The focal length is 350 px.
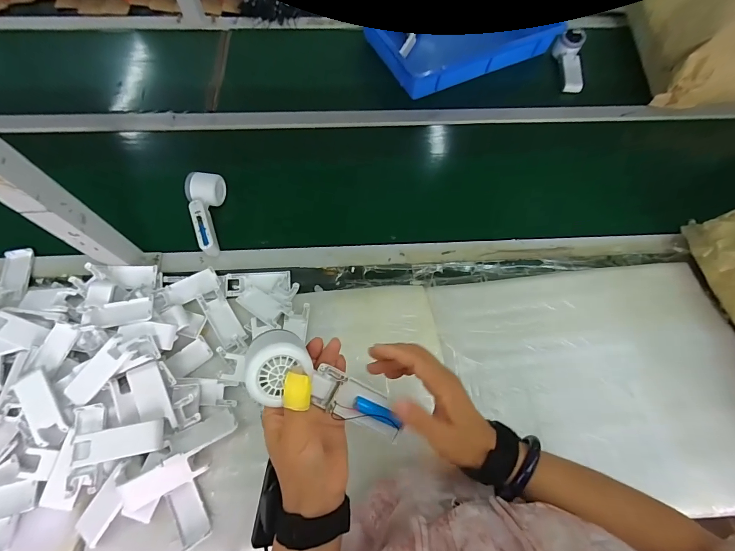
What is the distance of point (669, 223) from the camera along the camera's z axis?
2.678 feet

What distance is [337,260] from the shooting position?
0.624 m

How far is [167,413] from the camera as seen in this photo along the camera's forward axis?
1.580 ft

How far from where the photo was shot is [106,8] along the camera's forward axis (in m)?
0.898

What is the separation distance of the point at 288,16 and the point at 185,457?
1.019 meters

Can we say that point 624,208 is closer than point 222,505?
No

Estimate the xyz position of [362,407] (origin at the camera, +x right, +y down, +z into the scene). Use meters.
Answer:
(-0.005, 0.130, 0.341)

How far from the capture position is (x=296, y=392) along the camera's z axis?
289 millimetres

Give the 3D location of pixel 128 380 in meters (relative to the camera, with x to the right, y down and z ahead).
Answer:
(-0.329, 0.145, 0.477)

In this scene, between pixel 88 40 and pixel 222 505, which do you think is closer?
pixel 222 505

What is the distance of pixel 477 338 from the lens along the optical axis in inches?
22.10

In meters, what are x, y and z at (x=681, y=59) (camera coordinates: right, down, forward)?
(0.664, -0.457, 0.730)

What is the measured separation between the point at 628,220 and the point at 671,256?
0.923ft

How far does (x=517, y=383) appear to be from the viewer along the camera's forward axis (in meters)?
0.552

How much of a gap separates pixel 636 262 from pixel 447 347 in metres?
0.385

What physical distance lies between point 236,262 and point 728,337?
84.7 centimetres

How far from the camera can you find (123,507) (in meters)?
0.437

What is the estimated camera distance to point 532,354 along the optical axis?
569 mm

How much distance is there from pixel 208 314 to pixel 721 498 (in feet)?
2.664

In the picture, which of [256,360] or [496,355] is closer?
[256,360]

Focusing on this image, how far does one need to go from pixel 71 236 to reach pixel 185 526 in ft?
1.380

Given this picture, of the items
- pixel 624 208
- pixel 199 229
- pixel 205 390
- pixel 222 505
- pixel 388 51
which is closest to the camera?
pixel 222 505

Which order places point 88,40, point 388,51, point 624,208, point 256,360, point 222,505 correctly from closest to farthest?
point 256,360
point 222,505
point 388,51
point 624,208
point 88,40
